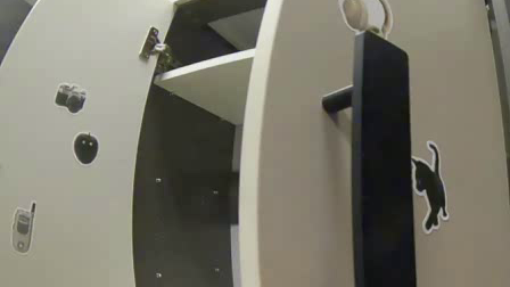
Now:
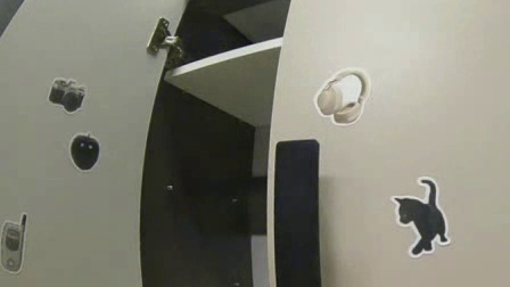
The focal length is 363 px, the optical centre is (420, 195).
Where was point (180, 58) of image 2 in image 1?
[168, 63]
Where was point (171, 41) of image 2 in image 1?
[160, 48]
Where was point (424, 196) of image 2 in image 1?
moved
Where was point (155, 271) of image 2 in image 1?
[145, 255]
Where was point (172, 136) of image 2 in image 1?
[161, 134]
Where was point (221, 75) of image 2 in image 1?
[204, 80]
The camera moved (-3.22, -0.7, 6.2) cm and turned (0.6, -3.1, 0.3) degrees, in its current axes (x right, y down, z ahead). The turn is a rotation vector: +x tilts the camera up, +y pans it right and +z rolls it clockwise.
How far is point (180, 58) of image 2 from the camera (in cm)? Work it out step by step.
In image 1: (168, 63)
Lens distortion: too large to triangulate
Depth by eye ≈ 43.5 cm
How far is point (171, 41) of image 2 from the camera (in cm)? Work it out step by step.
In image 1: (160, 48)
Lens distortion: too large to triangulate
Depth by eye ≈ 40.2 cm
